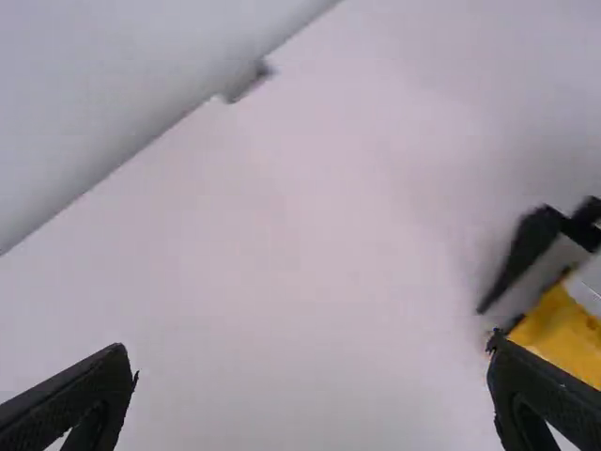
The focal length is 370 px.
(1) What about the yellow taxi near (x=562, y=331), within 15 cm of the jaw tips?
Solution: No
